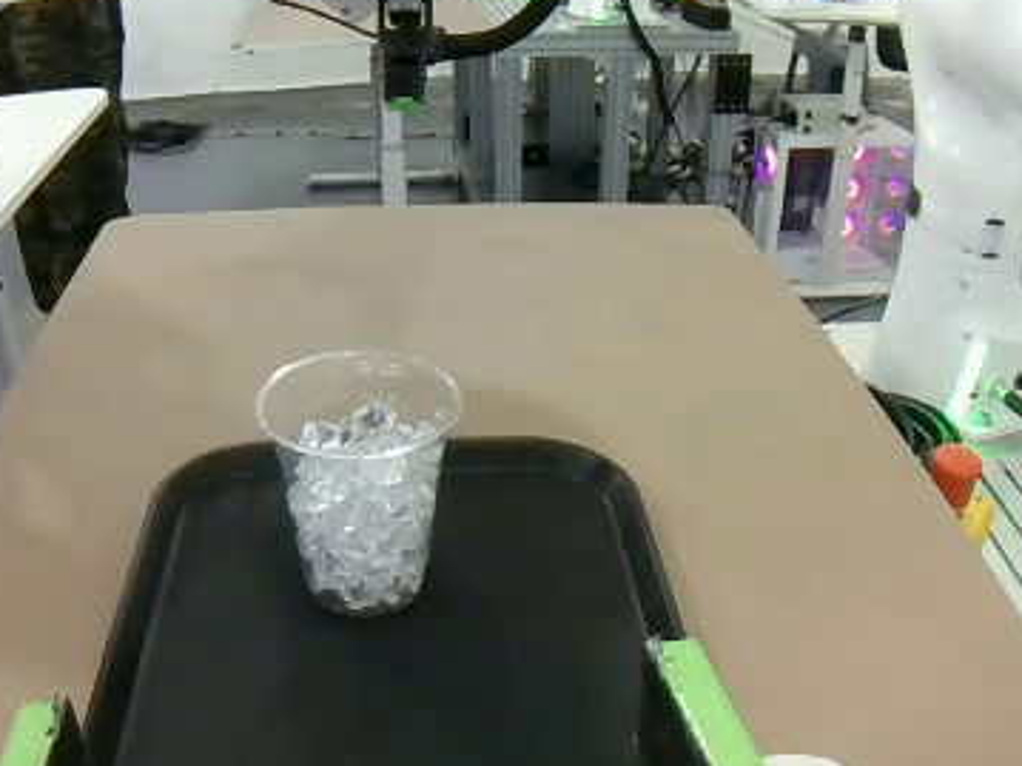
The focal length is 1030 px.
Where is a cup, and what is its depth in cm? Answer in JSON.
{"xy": [357, 488], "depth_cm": 43.3}
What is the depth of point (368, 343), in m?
0.722
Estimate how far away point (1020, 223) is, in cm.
72.3
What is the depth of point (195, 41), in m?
4.044
